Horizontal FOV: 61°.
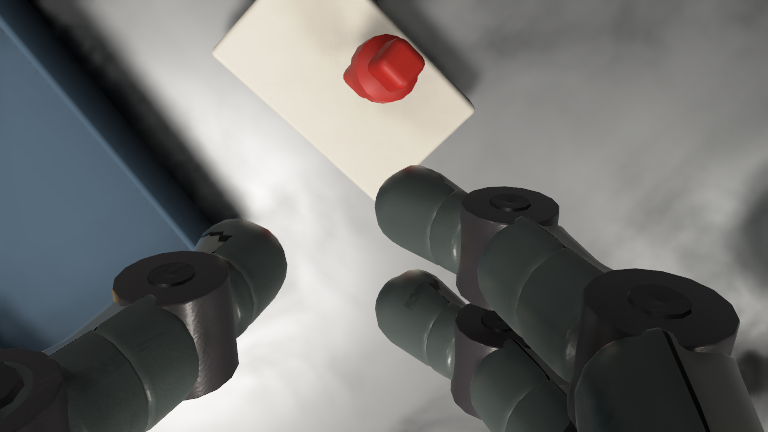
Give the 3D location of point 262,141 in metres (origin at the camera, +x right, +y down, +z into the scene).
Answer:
(-0.048, -0.029, 0.255)

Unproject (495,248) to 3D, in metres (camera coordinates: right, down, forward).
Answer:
(0.017, 0.005, 0.099)

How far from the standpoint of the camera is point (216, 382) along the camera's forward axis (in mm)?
107

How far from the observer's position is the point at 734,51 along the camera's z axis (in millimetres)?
250

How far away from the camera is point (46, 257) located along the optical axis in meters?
0.267

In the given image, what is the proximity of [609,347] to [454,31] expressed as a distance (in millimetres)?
188

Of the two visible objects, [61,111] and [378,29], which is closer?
[378,29]

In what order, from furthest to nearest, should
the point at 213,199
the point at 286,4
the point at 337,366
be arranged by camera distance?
the point at 337,366 → the point at 213,199 → the point at 286,4

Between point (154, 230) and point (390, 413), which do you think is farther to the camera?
point (390, 413)

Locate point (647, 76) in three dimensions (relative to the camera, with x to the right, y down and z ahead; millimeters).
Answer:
(103, -54, 253)

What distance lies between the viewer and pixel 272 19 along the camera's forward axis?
0.219 metres

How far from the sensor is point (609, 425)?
0.064 metres

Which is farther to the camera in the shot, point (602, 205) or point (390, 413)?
point (390, 413)

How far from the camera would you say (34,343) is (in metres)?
0.284

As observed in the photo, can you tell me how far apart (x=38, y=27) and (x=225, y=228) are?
147 mm

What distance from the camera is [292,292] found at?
28.4cm

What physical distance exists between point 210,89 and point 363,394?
6.20 inches

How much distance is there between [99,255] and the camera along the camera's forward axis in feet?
0.879

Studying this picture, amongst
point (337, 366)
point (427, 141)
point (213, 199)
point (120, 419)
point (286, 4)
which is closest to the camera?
point (120, 419)

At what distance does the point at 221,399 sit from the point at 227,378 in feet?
0.692

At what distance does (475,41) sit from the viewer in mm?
243

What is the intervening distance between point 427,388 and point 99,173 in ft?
0.571

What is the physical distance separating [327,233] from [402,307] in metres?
0.149
